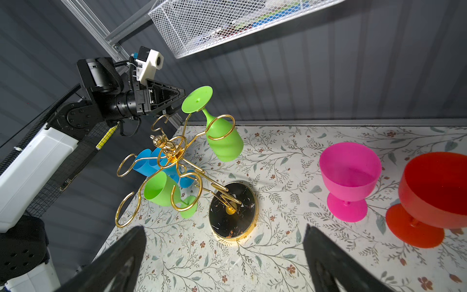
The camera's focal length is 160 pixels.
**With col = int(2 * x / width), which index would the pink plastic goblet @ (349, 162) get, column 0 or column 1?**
Column 1.

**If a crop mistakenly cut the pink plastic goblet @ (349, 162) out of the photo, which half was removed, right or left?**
Right.

